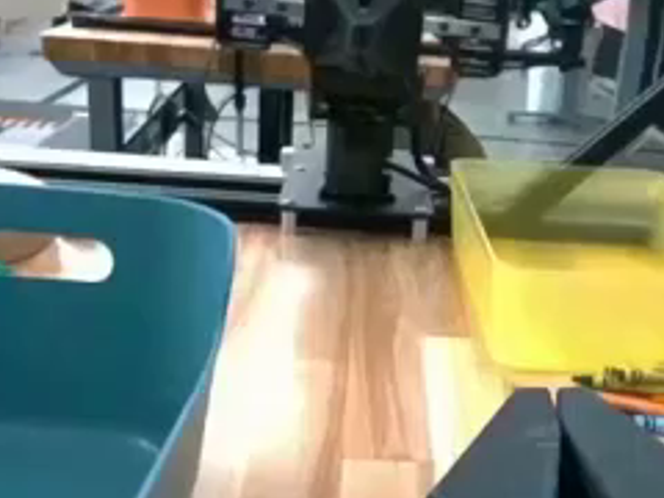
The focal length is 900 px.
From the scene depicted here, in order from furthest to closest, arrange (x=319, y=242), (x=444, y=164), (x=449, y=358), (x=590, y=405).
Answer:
(x=444, y=164), (x=319, y=242), (x=449, y=358), (x=590, y=405)

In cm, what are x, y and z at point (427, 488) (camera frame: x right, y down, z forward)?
(4.5, 11.1, 41.2)

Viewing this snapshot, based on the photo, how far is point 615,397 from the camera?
49.8 cm

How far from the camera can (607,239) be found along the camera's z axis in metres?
0.749

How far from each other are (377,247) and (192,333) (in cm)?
33.0

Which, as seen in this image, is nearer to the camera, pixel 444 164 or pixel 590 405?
pixel 590 405

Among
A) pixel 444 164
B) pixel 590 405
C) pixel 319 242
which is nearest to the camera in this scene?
pixel 590 405

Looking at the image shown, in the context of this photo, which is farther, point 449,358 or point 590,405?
point 449,358

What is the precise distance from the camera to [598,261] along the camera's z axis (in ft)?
2.327

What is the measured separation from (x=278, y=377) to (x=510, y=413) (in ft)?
1.390

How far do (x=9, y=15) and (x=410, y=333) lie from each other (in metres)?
0.320

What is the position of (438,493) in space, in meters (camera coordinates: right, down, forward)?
(0.009, 0.021, 0.076)

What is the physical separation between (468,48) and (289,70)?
3.748 ft

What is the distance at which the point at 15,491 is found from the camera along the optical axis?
1.322ft

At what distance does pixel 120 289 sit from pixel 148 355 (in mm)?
33

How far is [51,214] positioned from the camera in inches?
16.36

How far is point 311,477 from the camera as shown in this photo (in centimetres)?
42.1

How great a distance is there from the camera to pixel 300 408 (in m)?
0.480

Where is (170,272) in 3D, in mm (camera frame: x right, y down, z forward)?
(-69, 11, 409)

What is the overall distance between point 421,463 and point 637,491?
0.370 m

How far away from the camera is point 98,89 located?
1.927 meters

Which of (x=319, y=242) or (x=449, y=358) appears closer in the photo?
(x=449, y=358)

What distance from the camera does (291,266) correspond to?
0.673m
